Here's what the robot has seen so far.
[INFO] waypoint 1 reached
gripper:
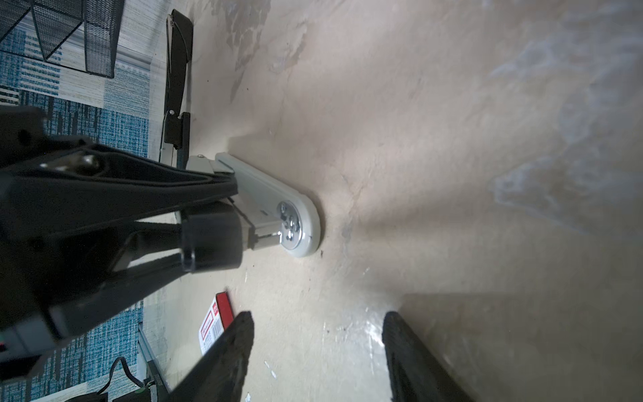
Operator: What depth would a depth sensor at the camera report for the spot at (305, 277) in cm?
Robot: 14.3
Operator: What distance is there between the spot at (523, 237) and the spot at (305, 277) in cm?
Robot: 10.8
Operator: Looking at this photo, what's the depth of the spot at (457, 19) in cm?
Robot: 8.5
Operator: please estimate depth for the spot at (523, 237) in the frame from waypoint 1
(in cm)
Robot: 7.0
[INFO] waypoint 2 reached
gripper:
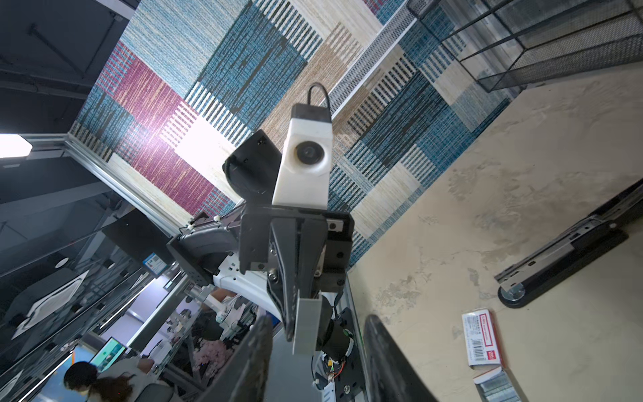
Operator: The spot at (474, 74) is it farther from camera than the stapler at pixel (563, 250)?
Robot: Yep
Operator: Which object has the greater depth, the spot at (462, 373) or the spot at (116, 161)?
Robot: spot at (116, 161)
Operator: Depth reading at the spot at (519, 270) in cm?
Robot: 30.5
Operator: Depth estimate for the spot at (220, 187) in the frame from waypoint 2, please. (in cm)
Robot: 75.0
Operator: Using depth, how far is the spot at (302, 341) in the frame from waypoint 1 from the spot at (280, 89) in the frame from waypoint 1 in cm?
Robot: 16.4
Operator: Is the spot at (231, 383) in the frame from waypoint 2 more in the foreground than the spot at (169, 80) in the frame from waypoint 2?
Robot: Yep
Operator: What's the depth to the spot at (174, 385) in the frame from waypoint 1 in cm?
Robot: 35.1
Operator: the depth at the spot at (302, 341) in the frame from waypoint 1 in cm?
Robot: 14.2
